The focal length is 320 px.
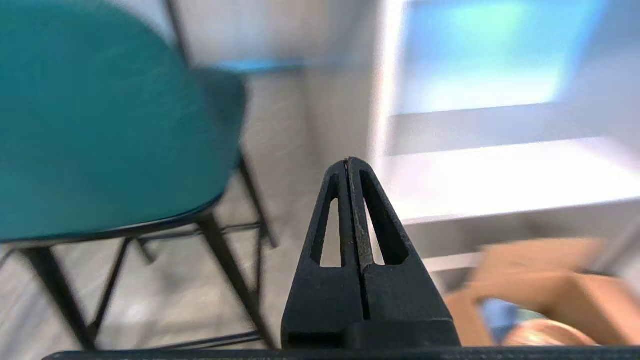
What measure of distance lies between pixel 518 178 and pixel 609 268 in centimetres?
38.3

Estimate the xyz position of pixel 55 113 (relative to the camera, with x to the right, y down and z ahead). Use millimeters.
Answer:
(-234, -58, 276)

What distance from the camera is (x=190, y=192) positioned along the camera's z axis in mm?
413

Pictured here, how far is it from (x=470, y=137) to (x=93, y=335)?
897 mm

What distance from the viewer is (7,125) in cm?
27.5

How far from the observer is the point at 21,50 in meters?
0.23

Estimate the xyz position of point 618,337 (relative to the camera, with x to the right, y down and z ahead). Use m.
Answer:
(0.579, 0.311, 0.630)

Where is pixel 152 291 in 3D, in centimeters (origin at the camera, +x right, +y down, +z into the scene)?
(-51.3, 33.6, 95.4)

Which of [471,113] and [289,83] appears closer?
[471,113]

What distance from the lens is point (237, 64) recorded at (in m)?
2.09

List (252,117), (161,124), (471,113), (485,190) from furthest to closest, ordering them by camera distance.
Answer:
(252,117) > (471,113) > (485,190) > (161,124)

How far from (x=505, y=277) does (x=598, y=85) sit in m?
0.47

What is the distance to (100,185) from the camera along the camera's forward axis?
35.1cm

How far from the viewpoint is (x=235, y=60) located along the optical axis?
207.6 centimetres

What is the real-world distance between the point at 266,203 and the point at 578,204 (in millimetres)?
943

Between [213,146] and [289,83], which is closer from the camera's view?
[213,146]

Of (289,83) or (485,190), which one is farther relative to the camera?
(289,83)

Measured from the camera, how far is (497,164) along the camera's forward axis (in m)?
0.63

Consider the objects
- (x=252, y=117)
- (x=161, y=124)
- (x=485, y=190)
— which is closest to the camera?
(x=161, y=124)

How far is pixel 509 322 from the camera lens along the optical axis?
27.07 inches

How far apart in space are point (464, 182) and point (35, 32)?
60.2 centimetres

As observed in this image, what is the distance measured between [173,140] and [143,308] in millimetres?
785

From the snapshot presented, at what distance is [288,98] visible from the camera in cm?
184.7
